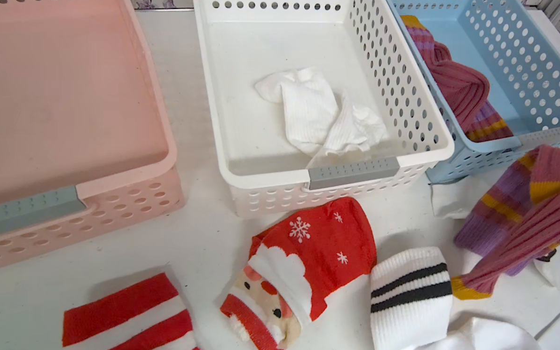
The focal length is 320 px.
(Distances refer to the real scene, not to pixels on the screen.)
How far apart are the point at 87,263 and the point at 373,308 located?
242mm

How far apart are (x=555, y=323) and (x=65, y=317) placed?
17.14 inches

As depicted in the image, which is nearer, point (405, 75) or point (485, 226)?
point (485, 226)

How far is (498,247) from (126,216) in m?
0.312

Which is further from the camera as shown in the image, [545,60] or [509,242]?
[545,60]

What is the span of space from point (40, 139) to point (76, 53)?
10.6 centimetres

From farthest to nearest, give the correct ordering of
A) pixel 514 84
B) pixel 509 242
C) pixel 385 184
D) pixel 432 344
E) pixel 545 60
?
pixel 514 84, pixel 545 60, pixel 385 184, pixel 432 344, pixel 509 242

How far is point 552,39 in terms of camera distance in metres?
0.522

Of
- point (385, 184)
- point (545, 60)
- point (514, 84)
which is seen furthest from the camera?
point (514, 84)

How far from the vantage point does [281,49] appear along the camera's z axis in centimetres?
43.9

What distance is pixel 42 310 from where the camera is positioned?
27.4 centimetres

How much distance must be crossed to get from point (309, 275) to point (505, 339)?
0.651 feet

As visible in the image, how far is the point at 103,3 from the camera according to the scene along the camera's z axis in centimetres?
43.0

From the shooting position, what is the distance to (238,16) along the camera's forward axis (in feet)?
1.474

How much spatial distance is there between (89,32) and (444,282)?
1.481 feet

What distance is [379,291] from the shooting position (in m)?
0.263

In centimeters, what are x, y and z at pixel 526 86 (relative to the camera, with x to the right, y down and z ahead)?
(34.5, -11.7, 40.0)

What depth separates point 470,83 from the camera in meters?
0.360

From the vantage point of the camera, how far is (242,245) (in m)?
0.305

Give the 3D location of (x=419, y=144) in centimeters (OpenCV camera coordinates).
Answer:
(14.9, -3.0, 32.0)

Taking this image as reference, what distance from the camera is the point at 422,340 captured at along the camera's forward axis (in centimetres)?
24.2

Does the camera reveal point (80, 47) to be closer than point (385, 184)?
No

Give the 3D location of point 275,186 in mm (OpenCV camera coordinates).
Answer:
(-1, 9, 243)
